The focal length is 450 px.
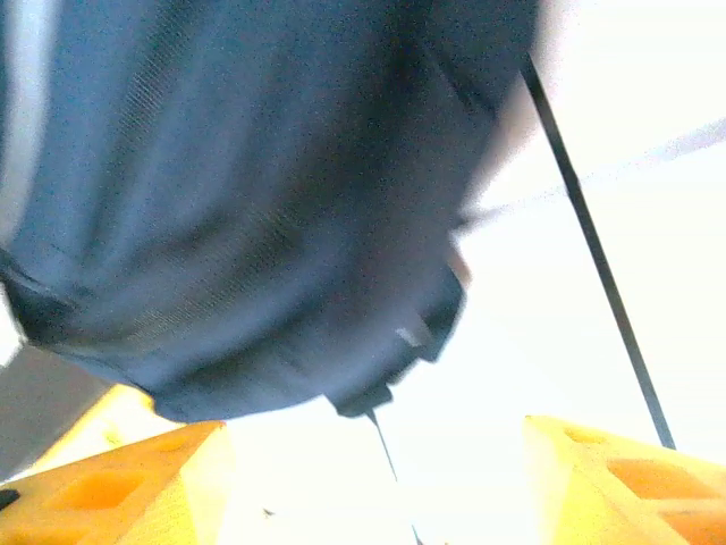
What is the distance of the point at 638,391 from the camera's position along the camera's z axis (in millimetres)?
137

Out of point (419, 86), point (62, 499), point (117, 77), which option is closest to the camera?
point (62, 499)

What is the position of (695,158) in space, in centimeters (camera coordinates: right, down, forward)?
(9.2, -3.3, 12.3)

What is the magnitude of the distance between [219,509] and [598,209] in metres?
0.130

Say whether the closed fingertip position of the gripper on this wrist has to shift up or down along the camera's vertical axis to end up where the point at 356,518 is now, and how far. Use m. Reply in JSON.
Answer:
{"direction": "down", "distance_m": 0.074}

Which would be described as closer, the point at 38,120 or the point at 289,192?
the point at 289,192

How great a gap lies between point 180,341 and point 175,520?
0.105 meters

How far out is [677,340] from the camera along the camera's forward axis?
0.427 feet

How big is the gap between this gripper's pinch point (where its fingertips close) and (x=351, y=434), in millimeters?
108

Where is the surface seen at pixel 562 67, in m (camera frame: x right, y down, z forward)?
(0.061, -0.064, 0.136)

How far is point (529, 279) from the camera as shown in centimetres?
14.9

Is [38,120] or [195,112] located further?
[38,120]

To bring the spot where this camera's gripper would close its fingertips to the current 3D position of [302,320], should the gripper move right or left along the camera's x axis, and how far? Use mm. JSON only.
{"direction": "left", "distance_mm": 22}

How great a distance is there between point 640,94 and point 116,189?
0.175 m

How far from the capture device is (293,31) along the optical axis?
0.399 feet

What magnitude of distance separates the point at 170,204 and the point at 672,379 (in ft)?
0.553

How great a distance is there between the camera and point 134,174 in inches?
6.20

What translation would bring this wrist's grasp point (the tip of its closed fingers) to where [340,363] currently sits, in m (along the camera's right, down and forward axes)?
(-0.009, -0.006, 0.056)

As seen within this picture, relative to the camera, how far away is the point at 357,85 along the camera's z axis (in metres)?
0.122

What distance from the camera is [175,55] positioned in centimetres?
13.7

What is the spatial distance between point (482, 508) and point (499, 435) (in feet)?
0.102

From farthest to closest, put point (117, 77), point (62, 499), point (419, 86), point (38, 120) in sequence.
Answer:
1. point (38, 120)
2. point (117, 77)
3. point (419, 86)
4. point (62, 499)

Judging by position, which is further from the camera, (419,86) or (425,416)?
(425,416)

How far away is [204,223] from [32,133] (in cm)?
9.2

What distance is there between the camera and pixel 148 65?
0.464ft

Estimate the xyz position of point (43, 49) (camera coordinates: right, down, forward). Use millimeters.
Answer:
(-116, -82, 161)

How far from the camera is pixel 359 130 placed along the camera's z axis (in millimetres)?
127
